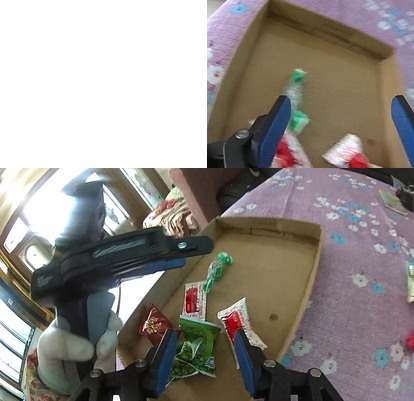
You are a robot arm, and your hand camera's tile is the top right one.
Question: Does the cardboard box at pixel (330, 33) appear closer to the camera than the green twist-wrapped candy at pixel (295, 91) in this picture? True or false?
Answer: false

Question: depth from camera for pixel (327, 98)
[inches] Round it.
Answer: 8 inches

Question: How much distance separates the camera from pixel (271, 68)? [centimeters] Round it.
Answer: 20 centimeters

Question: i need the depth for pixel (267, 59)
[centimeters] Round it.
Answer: 20 centimeters

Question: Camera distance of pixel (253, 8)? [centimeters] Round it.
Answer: 22 centimeters

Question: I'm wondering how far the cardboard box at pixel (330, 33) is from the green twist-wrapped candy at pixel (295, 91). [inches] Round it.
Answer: 4 inches

